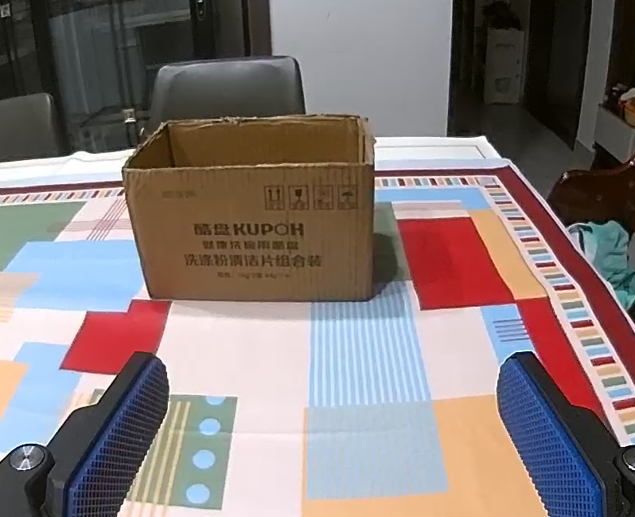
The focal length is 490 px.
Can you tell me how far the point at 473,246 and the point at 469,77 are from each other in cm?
333.7

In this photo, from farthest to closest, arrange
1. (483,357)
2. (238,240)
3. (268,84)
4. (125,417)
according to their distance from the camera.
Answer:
(268,84) > (238,240) > (483,357) > (125,417)

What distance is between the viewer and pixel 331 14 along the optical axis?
1.398 metres

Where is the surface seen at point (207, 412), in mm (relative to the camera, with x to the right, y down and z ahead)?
(-88, 124, 375)

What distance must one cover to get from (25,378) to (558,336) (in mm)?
504

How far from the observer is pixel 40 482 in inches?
2.70

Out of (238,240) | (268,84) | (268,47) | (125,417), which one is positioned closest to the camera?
(125,417)

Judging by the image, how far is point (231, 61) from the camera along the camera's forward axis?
108.9cm

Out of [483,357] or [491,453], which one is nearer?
[491,453]

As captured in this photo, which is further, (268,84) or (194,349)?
(268,84)

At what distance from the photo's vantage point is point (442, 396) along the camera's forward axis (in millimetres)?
379

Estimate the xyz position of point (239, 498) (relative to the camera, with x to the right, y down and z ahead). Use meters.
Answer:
(-0.055, 0.167, 0.311)

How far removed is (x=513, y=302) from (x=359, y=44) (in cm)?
122.1

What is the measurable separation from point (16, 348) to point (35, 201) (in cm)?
38.2

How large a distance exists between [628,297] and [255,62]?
36.88 inches

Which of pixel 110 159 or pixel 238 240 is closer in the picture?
pixel 238 240

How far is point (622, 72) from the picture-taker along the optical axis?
2096 millimetres

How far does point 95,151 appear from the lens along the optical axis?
1798 mm

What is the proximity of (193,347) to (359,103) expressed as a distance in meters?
1.293

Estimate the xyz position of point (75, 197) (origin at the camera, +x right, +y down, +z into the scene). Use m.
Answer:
(-0.390, -0.091, 0.721)

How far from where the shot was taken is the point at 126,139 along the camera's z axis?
177.4cm

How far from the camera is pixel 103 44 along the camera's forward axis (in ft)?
5.102

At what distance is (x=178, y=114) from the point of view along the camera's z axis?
43.46 inches
